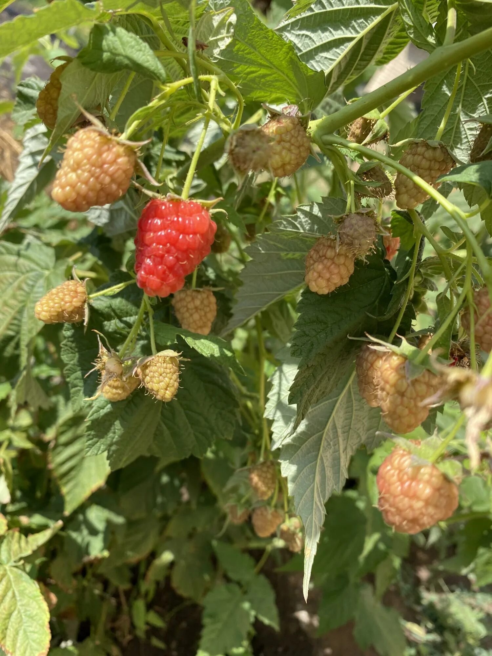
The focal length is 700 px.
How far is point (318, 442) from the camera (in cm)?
21.3
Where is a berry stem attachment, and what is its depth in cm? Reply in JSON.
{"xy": [200, 139], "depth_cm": 16.6}
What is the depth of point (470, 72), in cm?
20.4
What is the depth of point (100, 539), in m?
0.323
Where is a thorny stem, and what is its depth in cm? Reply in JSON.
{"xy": [262, 389], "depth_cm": 25.2}
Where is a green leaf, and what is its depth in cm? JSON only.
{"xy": [326, 455], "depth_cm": 21.1}
